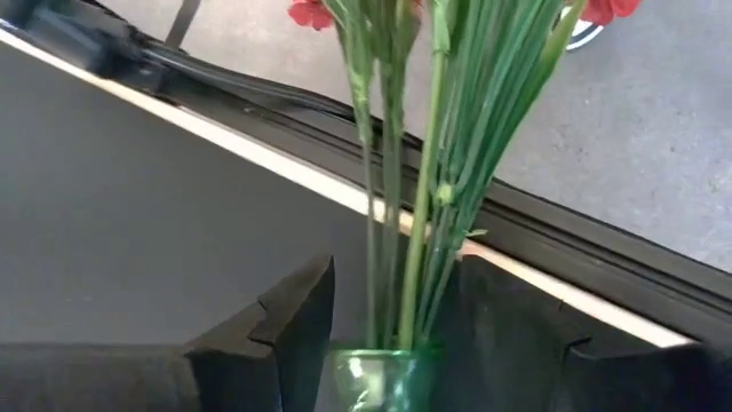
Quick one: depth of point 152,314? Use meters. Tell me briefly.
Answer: Approximately 0.165 m.
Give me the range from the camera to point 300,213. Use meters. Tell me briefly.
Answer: Roughly 0.152 m from the viewpoint.
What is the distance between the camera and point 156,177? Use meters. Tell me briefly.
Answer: 0.173 m from the camera.
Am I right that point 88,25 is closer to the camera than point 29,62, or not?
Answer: yes
